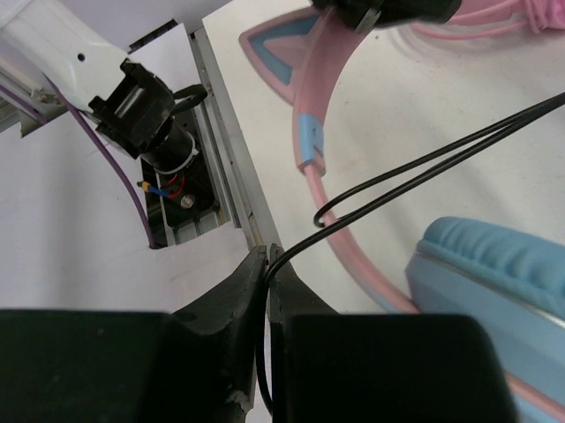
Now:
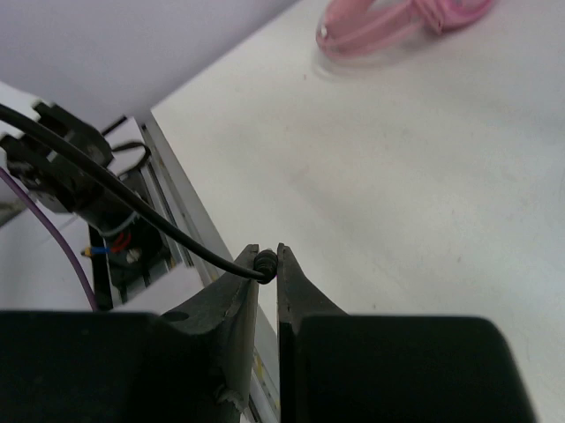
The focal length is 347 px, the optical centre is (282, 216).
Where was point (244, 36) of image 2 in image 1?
out of view
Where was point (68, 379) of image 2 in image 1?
on the gripper
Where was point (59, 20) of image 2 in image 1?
out of view
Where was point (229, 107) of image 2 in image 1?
hidden
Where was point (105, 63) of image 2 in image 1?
out of view
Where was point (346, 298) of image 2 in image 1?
[368, 295]
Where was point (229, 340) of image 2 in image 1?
on the gripper
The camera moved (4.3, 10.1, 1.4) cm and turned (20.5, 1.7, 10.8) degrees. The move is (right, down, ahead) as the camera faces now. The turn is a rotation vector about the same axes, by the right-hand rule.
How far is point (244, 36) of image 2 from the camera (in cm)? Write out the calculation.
Same point in image 1: out of view, so can't triangulate
Depth ≈ 67.6 cm
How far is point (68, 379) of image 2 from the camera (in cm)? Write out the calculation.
Same point in image 1: it moves with the camera, so can't triangulate
Depth ≈ 3.0 cm
